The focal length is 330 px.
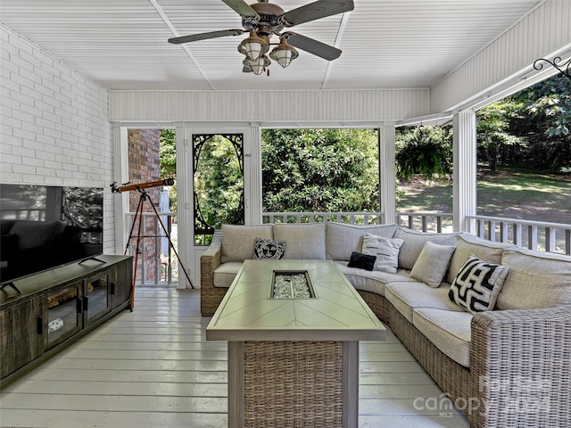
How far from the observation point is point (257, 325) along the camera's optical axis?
5.38ft

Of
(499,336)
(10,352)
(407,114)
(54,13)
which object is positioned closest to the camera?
(499,336)

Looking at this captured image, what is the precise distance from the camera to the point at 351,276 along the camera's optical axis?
137 inches

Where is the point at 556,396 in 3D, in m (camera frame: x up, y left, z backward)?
(-0.92, -1.37, -1.67)

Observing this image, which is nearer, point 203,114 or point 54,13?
point 54,13

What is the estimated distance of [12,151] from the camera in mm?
2867

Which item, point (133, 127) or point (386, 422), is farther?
point (133, 127)

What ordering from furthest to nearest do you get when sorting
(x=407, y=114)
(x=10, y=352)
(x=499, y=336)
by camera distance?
(x=407, y=114) → (x=10, y=352) → (x=499, y=336)

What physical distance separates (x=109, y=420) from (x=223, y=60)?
325 centimetres

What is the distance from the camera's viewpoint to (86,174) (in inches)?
155

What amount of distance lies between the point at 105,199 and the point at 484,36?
4.65 m

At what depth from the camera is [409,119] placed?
4461 millimetres

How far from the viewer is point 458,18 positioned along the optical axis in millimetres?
2695

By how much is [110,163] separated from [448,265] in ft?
14.1

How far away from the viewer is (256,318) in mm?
1737

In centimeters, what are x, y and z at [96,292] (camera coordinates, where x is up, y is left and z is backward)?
(-74, 180, -316)

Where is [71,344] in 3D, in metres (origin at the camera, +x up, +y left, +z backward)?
(-1.12, 1.83, -2.85)

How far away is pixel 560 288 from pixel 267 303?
1692 millimetres

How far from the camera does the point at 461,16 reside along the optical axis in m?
2.67

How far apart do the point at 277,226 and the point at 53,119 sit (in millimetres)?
2655

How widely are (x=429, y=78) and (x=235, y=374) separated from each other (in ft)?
13.4

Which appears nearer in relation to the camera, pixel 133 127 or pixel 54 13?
pixel 54 13

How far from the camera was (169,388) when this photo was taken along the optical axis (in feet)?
7.14
